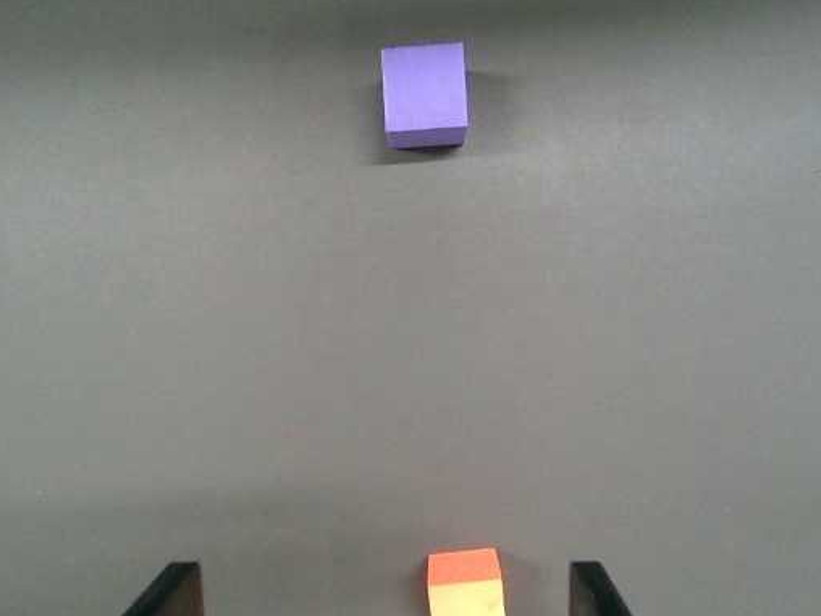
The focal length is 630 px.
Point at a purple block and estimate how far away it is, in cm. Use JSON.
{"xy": [422, 76], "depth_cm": 46.1}
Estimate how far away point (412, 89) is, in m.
0.46
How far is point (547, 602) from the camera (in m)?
0.57
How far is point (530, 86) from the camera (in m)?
0.51
